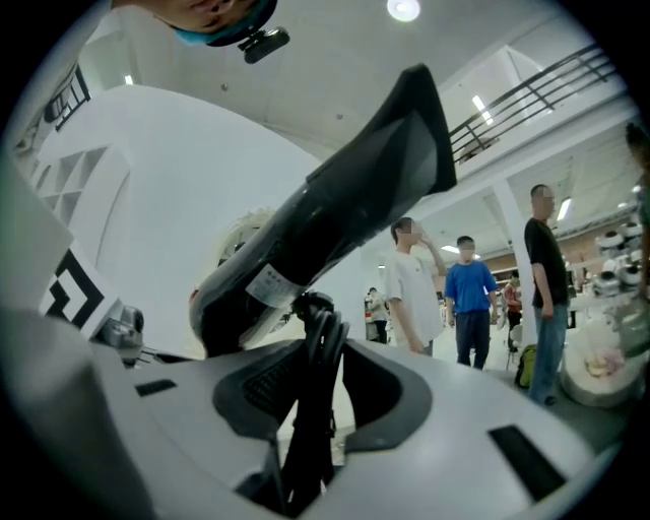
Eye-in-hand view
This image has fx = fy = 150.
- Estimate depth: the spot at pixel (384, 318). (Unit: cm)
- It's 389.0 centimeters away.
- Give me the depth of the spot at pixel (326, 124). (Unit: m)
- Somewhere near 3.035 meters.
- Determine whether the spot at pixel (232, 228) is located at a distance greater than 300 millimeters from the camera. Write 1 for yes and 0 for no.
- 1
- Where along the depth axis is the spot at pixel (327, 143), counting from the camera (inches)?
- Close to 141.6 inches.
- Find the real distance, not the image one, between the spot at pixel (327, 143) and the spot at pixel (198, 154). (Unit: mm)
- About 4024 millimeters apart.
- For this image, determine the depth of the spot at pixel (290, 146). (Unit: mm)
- Approximately 964 millimeters.
